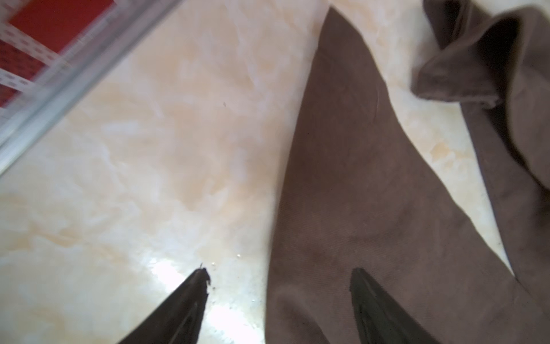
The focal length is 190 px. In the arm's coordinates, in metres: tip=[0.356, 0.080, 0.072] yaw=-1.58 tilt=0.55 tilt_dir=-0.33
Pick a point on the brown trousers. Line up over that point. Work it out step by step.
Brown trousers: pixel (357, 193)
Spot straight below the gripper: (263, 240)
Error right in the picture ≈ 0.082 m
Error up in the picture ≈ 0.034 m
Picture right, in the arm's axes = (cos(yaw), sin(yaw)) = (cos(-1.58), sin(-1.58)) = (-0.009, -1.000)
Picture up, in the arm's axes = (-sin(yaw), cos(yaw)) = (1.000, -0.009)
Move = error right * picture right + error up * picture up = 0.082 * (-0.009, -1.000) + 0.034 * (1.000, -0.009) = (0.033, -0.082) m
New position = tip + move = (0.356, 0.080) + (0.033, -0.082) = (0.389, -0.002) m
Distance to move = sqrt(0.033^2 + (-0.082)^2) = 0.088 m
Already lined up (within 0.02 m)? 0.088 >= 0.02, so no
